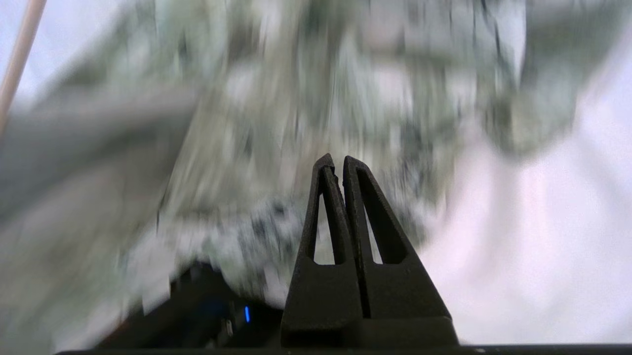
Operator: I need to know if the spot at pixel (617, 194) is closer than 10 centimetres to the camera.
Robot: no
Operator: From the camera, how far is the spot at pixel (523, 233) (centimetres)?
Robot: The spot at pixel (523, 233) sits about 24.8 centimetres away.
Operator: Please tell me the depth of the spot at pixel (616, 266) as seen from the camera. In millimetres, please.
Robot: The camera is 231 millimetres from the spot at pixel (616, 266).
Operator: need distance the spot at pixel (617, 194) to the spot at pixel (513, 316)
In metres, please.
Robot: Best guess: 0.133 metres.
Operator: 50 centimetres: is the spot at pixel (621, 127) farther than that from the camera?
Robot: no
